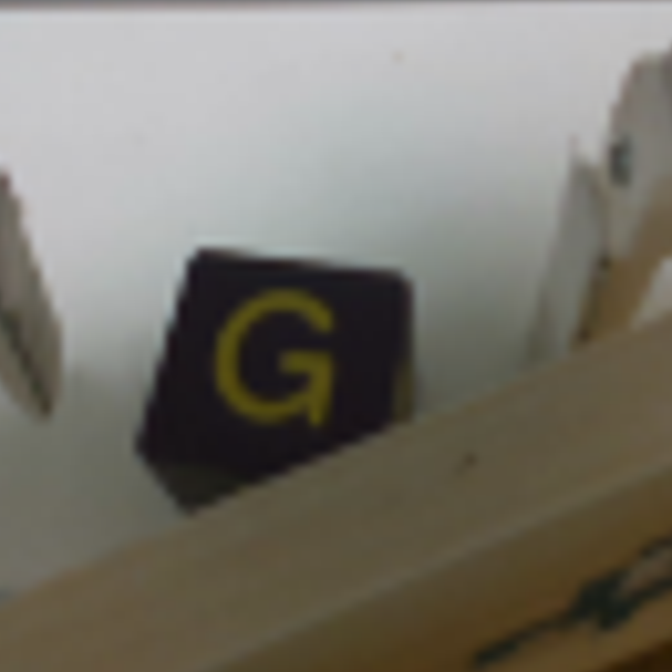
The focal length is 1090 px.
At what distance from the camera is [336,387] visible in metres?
0.153

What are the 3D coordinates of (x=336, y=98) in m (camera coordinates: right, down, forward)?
(0.000, -0.048, 0.218)

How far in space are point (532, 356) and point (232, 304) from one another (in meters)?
0.071

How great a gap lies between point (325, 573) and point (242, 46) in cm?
14.3

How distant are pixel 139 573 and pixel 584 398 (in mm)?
50

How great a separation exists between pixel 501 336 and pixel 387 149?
0.146 feet

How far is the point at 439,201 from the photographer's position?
206 mm

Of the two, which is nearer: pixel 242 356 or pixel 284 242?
pixel 242 356

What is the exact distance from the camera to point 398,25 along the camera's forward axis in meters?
0.224

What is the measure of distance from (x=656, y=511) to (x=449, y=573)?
2.9 cm

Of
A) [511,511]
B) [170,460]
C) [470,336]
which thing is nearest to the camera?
[511,511]

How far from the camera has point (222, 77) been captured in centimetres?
22.2

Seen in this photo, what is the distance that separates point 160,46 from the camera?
22.7cm

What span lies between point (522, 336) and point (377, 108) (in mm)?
56

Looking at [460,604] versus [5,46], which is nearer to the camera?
[460,604]

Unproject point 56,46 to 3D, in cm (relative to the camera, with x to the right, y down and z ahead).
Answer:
(-5.8, -6.1, 23.0)

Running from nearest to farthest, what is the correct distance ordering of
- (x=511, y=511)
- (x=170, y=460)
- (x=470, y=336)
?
(x=511, y=511) < (x=170, y=460) < (x=470, y=336)

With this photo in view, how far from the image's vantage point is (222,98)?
8.66 inches

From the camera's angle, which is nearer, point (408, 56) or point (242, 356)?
point (242, 356)

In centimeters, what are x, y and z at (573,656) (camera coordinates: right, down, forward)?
(4.5, 6.0, 20.5)

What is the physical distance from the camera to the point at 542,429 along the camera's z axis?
11.5cm

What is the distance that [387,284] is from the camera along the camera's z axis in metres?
0.159

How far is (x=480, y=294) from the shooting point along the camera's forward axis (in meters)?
0.197
